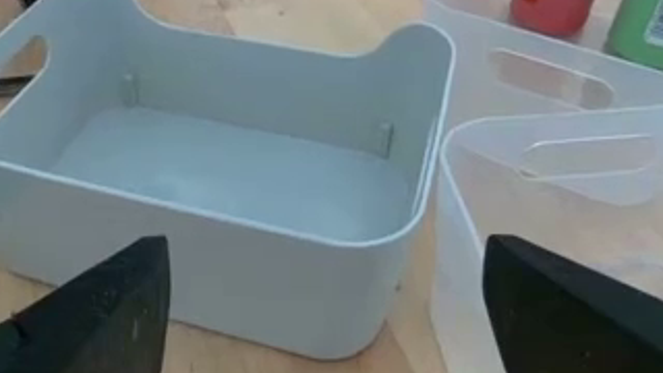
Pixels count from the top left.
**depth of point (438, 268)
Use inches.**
10.5

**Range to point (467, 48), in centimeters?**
31.7

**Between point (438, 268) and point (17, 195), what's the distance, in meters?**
0.160

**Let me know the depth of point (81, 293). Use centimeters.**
8.1

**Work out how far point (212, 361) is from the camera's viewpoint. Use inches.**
10.5

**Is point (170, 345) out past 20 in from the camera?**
no

